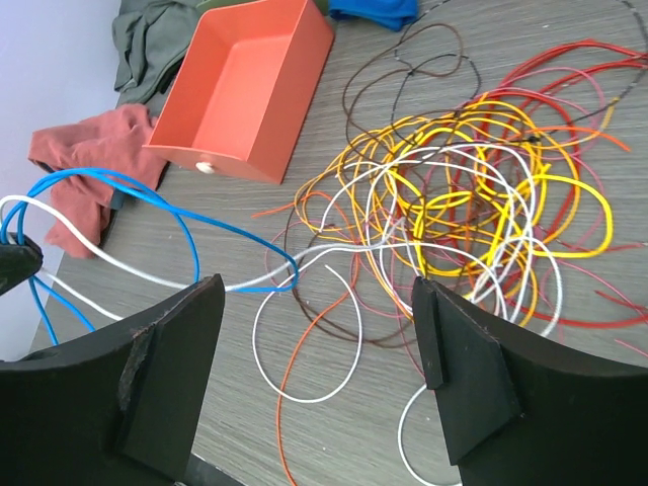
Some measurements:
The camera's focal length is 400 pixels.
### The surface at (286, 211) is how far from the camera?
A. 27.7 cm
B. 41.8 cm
B

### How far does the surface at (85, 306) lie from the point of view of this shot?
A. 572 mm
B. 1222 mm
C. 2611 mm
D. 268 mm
A

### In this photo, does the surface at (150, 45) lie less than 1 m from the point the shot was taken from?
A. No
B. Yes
B

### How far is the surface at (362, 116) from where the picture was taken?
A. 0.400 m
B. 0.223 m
A

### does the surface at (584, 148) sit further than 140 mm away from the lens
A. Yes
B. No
A

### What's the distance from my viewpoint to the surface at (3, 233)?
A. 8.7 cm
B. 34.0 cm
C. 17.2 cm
C

